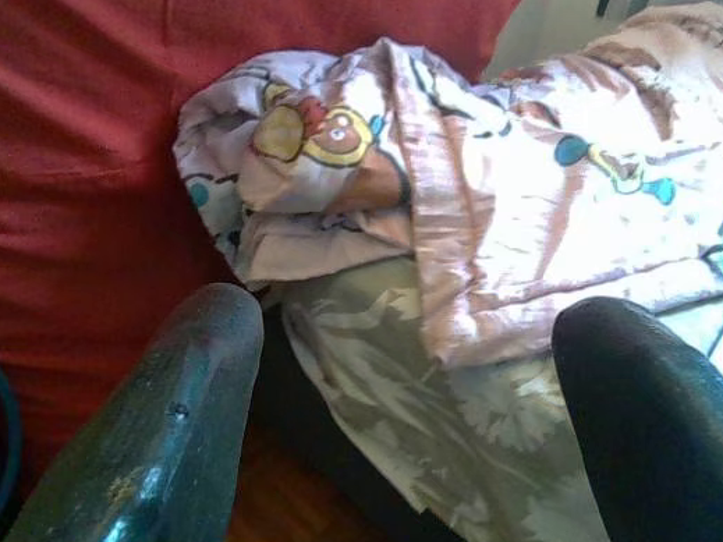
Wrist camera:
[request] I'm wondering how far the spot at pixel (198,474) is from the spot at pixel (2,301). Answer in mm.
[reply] 674
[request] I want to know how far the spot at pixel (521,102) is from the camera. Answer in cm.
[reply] 80.5
